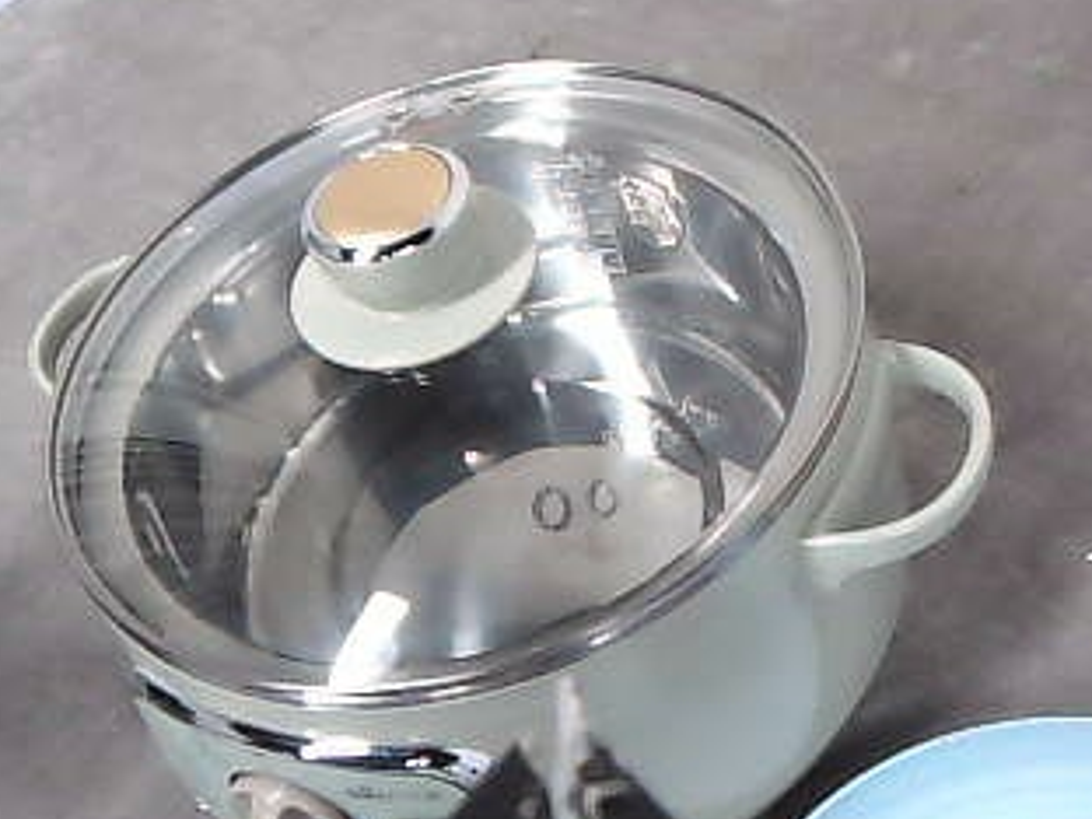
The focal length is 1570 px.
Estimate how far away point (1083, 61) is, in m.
0.661
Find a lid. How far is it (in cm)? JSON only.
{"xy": [372, 463], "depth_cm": 54.4}
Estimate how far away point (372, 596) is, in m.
0.537
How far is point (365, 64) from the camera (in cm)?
78.7
